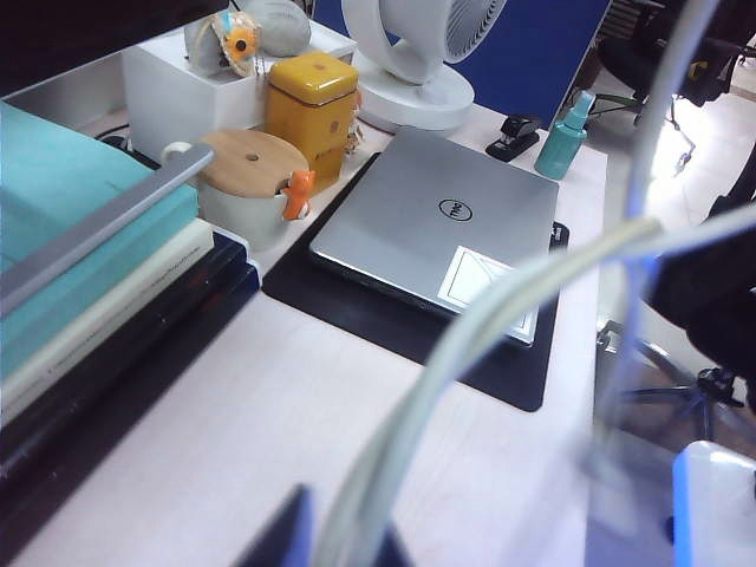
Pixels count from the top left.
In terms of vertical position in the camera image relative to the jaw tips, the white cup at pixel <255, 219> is further up.
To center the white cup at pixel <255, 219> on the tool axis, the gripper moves 11.2 cm left and 10.1 cm down.
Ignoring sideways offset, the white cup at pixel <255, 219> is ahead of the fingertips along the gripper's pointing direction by 38.0 cm.
